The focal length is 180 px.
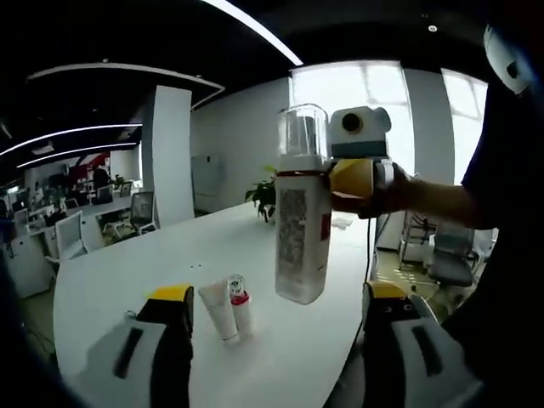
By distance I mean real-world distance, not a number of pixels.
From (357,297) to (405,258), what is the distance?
6.119 ft

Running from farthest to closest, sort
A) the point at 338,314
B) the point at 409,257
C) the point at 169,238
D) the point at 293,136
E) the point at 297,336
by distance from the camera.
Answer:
the point at 409,257 → the point at 169,238 → the point at 338,314 → the point at 297,336 → the point at 293,136

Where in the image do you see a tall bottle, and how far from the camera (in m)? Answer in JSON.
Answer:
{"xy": [303, 212], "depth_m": 0.095}

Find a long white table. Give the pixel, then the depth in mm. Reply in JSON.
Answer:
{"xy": [255, 246], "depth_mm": 822}

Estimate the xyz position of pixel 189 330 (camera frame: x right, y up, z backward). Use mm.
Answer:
(-45, -66, -68)

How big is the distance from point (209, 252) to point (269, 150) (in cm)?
227.7

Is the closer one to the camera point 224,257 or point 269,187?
point 224,257

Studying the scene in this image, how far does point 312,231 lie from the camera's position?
0.096 metres

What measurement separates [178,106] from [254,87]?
138.3cm

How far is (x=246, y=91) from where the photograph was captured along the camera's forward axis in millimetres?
2760

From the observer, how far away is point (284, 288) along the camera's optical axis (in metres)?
0.109

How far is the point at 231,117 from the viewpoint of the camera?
3016mm

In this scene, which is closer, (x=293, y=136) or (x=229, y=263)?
(x=293, y=136)

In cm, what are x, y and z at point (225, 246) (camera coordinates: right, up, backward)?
(-23.6, -20.3, -81.2)

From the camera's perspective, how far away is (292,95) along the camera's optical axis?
242.5 centimetres

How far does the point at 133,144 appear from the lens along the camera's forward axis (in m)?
4.482

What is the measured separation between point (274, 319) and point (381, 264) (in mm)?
1966

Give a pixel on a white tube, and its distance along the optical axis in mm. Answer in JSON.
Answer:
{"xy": [219, 310], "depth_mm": 276}

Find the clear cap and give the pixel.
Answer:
(303, 136)

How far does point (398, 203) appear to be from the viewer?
222 mm

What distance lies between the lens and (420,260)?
1583 mm
